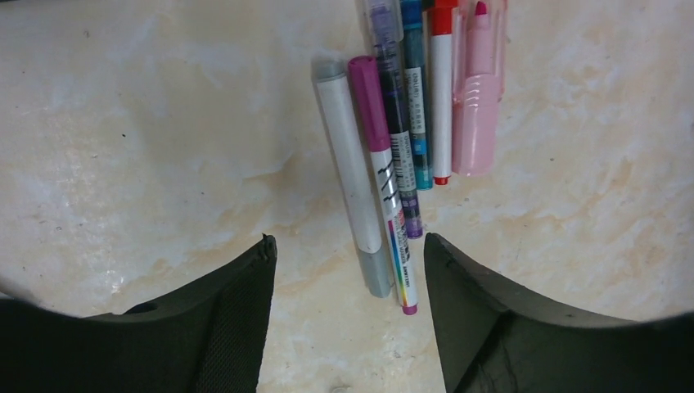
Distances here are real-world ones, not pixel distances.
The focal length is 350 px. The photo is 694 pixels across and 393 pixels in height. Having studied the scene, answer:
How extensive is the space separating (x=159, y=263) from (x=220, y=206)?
39 mm

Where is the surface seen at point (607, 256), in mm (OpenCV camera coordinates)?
(179, 42, 246)

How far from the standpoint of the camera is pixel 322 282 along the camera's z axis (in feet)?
0.630

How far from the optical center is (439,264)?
0.416 feet

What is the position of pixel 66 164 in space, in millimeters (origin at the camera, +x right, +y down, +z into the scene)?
(-116, -13, 142)

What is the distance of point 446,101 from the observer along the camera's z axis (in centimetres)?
16.5

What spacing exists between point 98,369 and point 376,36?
5.71 inches

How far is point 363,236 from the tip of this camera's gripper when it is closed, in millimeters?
35

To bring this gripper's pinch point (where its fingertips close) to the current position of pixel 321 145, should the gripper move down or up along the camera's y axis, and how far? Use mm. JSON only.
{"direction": "up", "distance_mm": 43}

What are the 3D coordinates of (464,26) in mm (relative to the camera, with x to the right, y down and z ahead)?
(50, -76, 157)

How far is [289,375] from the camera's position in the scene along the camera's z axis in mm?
207

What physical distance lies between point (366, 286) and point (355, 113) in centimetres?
9.6

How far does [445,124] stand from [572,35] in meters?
0.087

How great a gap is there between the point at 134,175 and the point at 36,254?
5.4 centimetres

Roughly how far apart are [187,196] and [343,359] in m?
0.132

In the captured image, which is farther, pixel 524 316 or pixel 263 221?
pixel 263 221

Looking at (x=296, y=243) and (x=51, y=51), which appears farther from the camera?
(x=296, y=243)

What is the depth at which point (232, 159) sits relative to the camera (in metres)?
0.158

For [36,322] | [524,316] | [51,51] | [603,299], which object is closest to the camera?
[36,322]

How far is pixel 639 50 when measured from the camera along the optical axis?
0.196 meters

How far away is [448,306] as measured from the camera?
0.116 meters

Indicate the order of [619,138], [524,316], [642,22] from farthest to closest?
[619,138] → [642,22] → [524,316]

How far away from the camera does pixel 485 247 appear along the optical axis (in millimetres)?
214

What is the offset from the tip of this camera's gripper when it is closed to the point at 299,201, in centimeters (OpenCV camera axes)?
(-2.6, -1.7, 2.4)

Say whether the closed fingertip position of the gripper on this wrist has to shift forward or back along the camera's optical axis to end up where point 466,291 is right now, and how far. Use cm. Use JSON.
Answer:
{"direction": "back", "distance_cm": 5.0}

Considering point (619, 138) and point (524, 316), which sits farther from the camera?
point (619, 138)

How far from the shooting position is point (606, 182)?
223 millimetres
